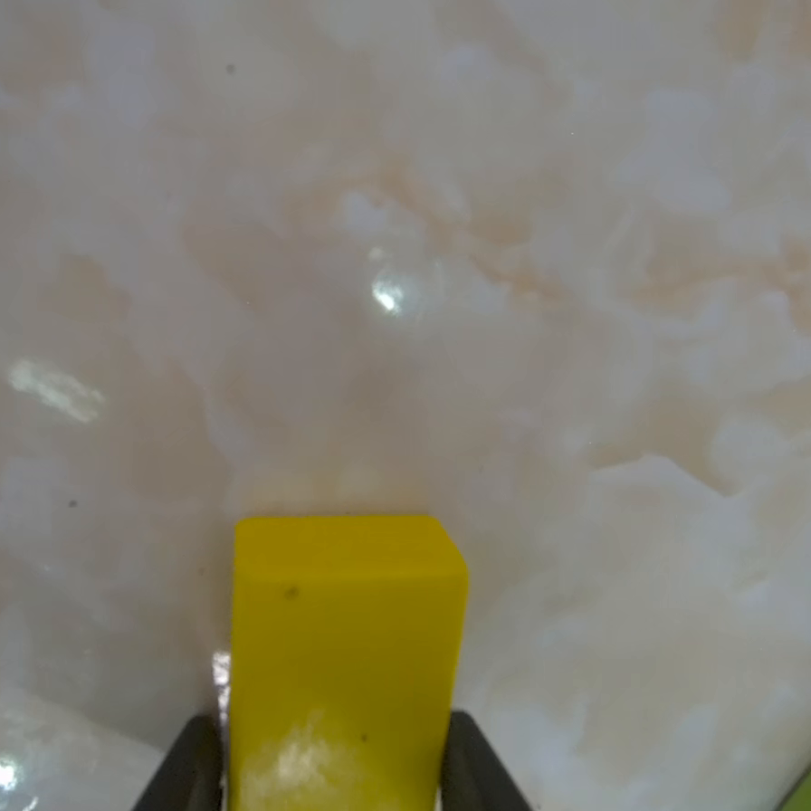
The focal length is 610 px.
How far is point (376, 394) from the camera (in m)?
0.084
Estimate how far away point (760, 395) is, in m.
0.095
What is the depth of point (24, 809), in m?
0.094
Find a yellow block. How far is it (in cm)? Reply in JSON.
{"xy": [350, 591], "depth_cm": 7.5}
